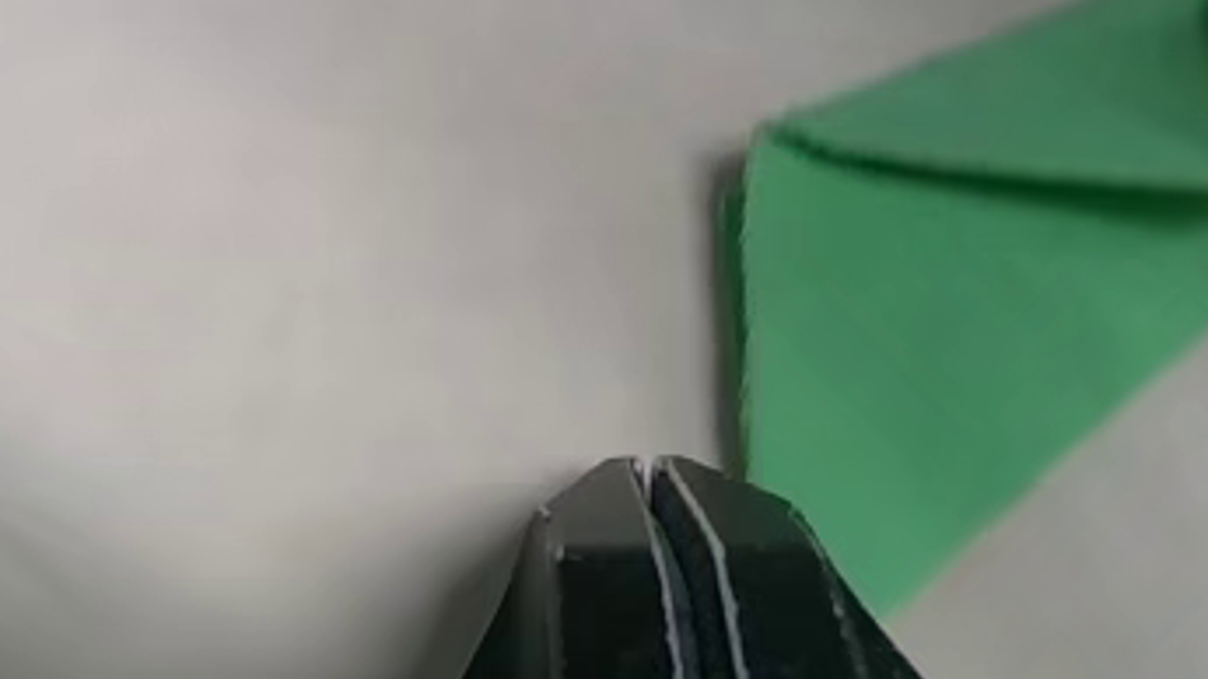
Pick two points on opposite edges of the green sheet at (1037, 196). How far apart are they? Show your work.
Physical span ≈ 3.5 cm
Edge pixels: (924, 69), (1177, 354)
Span in pixels = sqrt((1177 - 924)^2 + (354 - 69)^2) = 381 px
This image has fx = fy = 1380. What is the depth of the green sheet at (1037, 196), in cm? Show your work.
Distance from the camera = focal length * physical span / span in pixels = 1380 * 3.5 / 381 = 12.7 cm
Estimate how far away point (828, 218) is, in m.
0.118
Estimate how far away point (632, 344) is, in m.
0.107
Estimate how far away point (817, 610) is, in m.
0.071
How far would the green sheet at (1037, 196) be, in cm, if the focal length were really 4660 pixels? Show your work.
Distance from the camera = focal length * physical span / span in pixels = 4660 * 3.5 / 381 = 42.8 cm
